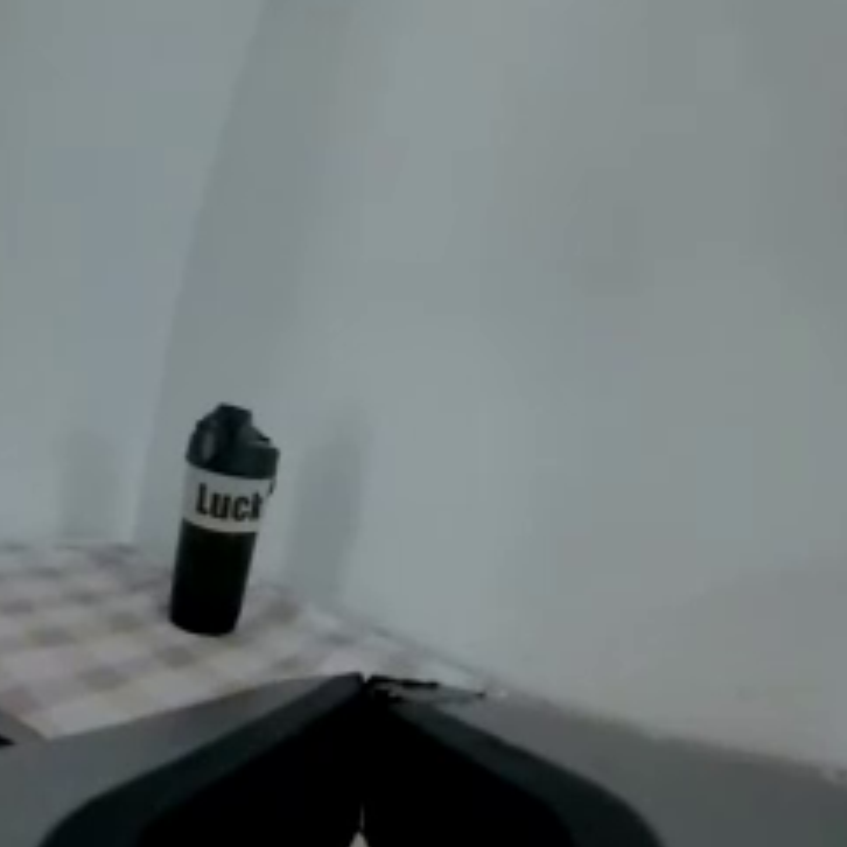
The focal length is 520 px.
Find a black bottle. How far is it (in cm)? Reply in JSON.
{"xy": [232, 526], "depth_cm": 47.4}
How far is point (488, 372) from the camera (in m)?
0.550
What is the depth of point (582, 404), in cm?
50.1
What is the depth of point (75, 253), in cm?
62.8
